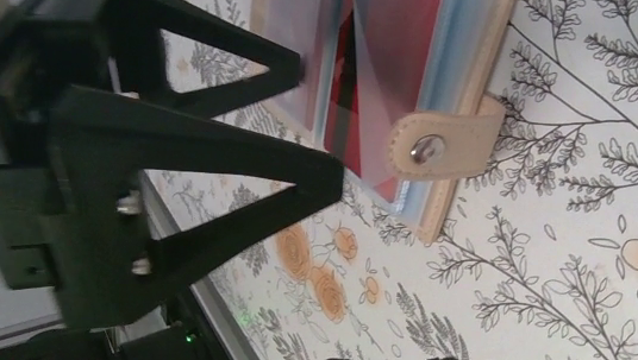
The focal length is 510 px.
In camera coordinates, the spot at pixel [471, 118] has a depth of 151 millimeters.
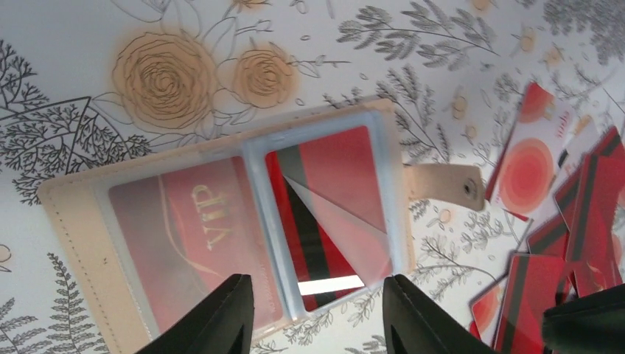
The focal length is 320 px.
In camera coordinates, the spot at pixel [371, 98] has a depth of 168 millimeters.
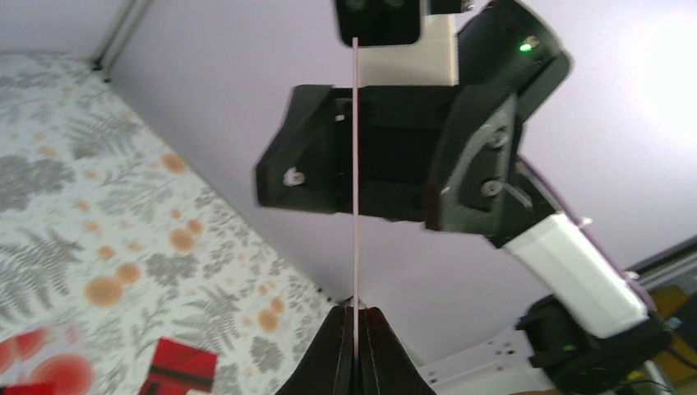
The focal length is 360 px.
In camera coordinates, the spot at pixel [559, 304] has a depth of 369 millimeters.
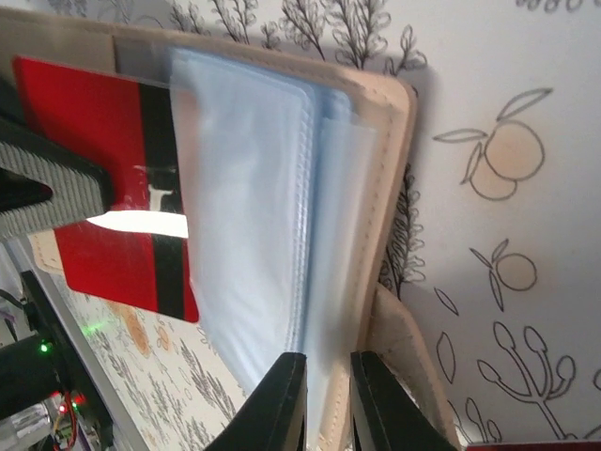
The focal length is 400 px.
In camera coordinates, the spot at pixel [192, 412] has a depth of 208 millimeters.
